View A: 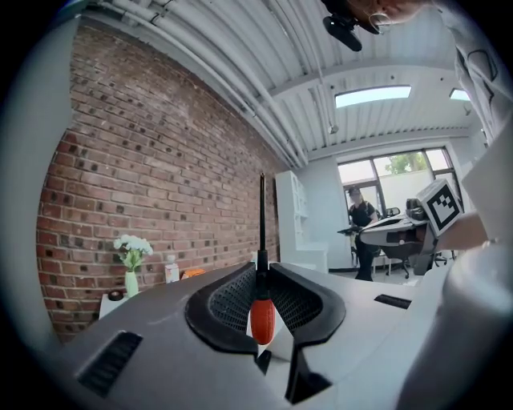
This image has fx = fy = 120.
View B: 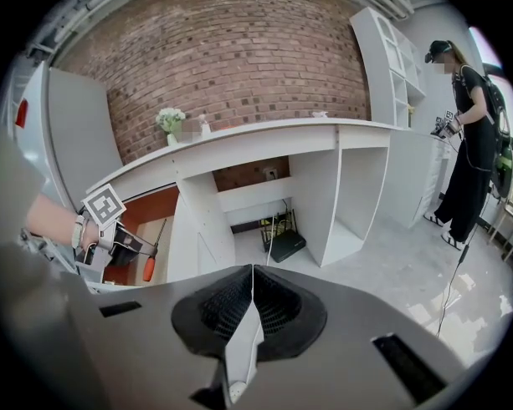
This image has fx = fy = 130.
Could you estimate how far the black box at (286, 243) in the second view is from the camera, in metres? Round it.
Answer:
From where the picture was taken, the black box at (286, 243) in the second view is about 0.8 m away.
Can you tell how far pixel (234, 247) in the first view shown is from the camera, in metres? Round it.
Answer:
The depth of pixel (234, 247) in the first view shown is 1.0 m.
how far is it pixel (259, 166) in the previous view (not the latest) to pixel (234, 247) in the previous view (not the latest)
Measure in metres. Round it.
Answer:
Pixel (259, 166) in the previous view (not the latest) and pixel (234, 247) in the previous view (not the latest) are 1.1 m apart.
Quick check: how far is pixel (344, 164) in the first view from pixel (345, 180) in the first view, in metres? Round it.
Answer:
The direct distance between pixel (344, 164) in the first view and pixel (345, 180) in the first view works out to 0.4 m.
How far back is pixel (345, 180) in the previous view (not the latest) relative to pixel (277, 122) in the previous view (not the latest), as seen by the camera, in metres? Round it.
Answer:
Relative to pixel (277, 122) in the previous view (not the latest), pixel (345, 180) in the previous view (not the latest) is further back by 0.7 m.
